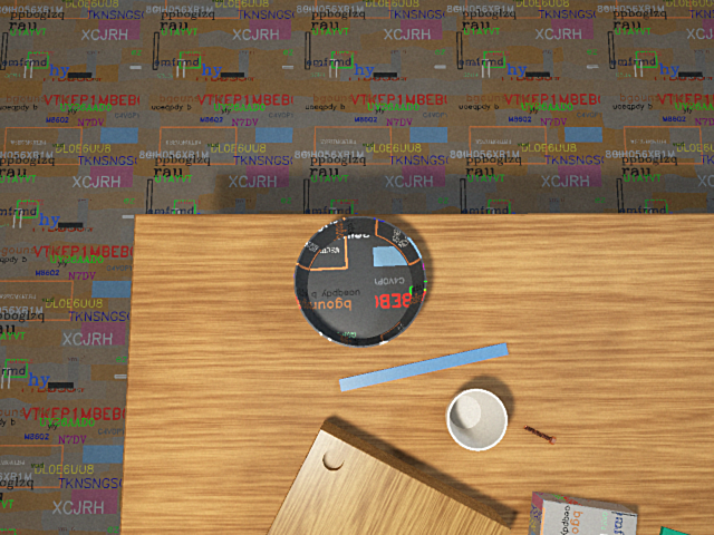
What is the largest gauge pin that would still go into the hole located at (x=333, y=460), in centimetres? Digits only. 1.6
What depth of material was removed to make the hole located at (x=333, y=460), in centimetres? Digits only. 1.1
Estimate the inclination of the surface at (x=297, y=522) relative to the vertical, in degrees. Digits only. 90
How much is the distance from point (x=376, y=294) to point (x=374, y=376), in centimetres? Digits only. 7.0
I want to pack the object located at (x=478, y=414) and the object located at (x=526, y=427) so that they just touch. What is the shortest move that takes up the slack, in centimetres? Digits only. 3.7
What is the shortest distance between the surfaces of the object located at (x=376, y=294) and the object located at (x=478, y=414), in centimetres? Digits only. 6.4
